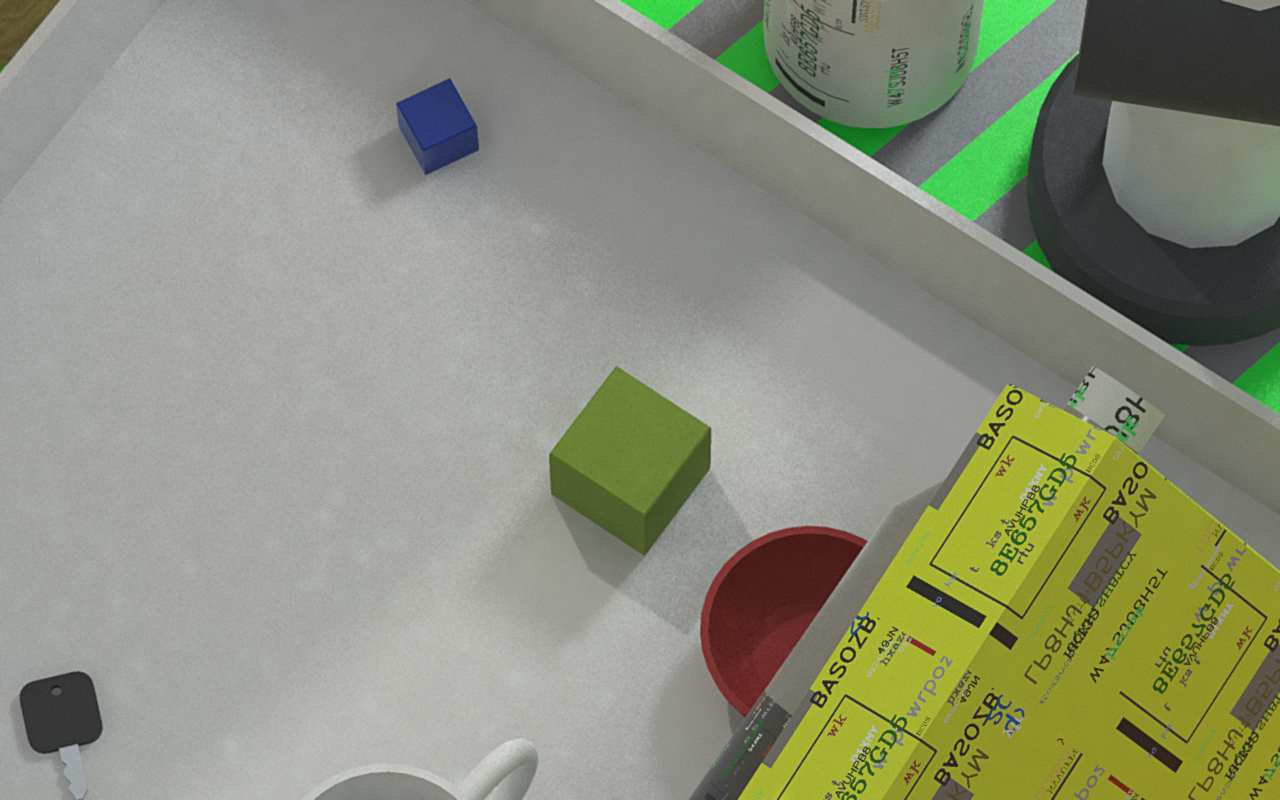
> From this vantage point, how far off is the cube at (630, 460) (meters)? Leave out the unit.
1.82
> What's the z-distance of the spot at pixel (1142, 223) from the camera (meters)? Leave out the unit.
1.86
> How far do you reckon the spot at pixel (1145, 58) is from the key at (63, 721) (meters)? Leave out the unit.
0.46
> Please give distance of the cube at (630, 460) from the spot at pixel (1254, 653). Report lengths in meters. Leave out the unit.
0.27
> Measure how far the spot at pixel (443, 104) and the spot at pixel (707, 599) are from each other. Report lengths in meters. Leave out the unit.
0.22
